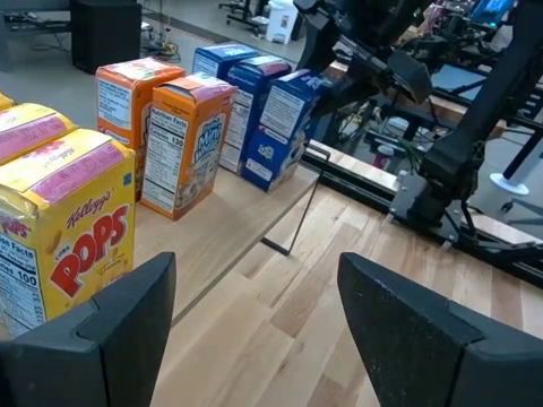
- the blue box at <255, 72> approach-axis distance ahead of gripper (inches): 12
- tool-frame up/down offset to the blue box at <255, 72> (inches; use signs: + is up): 2
- offset to the yellow box at <53, 199>, gripper frame (inches; use signs: + is left and up and forward): (3, 0, 2)
- range to the orange box at <195, 97> (inches): 11
- the orange box at <195, 97> L/R of the jaws: left
